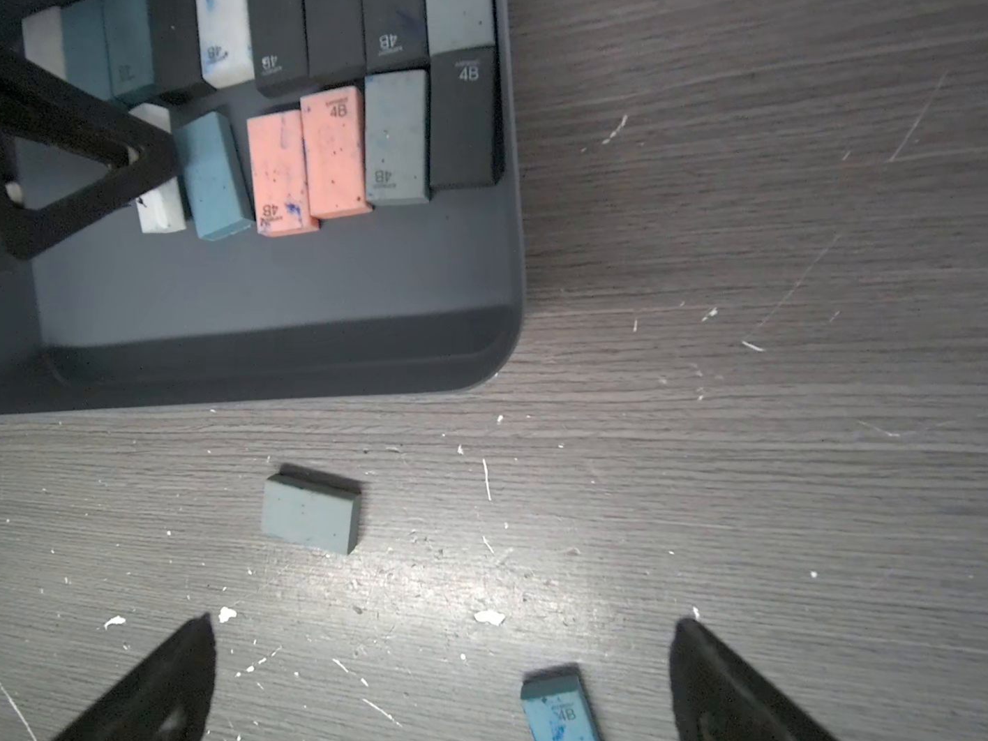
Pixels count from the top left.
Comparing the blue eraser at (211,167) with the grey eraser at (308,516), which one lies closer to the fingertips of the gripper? grey eraser
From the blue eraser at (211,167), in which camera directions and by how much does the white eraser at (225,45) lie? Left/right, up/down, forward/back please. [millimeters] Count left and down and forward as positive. (-9, -46, -5)
